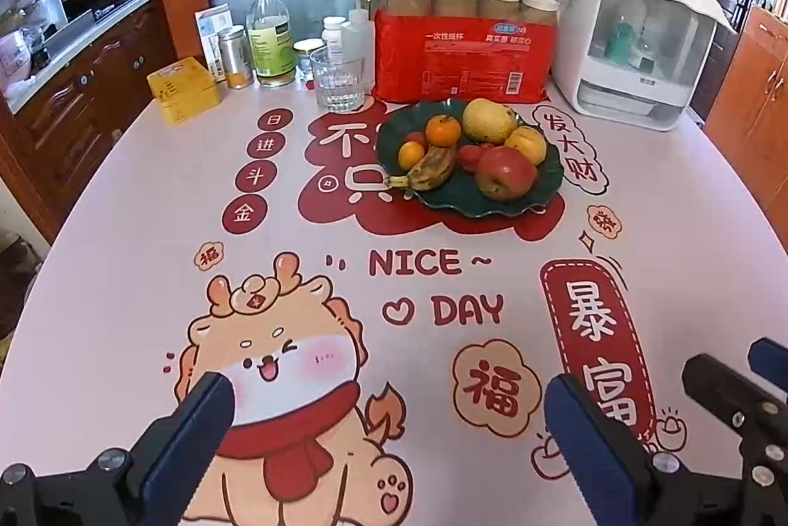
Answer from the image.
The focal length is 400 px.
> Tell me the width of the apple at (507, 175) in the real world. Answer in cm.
~6.4 cm
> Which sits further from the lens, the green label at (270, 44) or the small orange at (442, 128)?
the green label
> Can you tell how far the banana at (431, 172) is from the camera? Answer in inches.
~16.7 in
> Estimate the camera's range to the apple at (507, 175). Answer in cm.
~40.2 cm
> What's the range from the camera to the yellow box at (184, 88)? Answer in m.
~0.560 m
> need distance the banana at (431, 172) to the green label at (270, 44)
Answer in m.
~0.378 m
